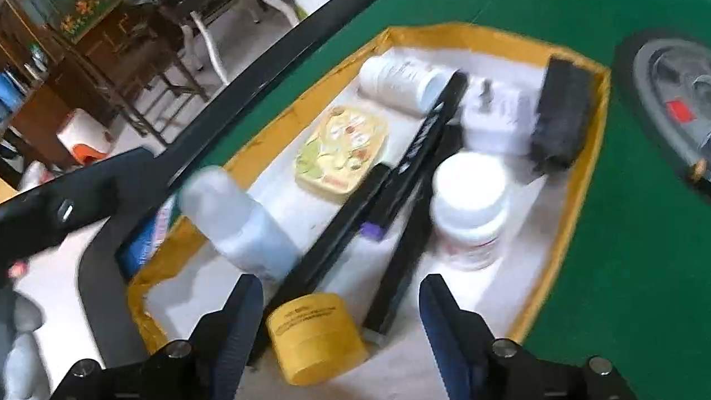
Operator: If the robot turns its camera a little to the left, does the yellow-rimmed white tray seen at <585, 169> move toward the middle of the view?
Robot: no
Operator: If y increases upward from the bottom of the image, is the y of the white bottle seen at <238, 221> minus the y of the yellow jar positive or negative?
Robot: positive
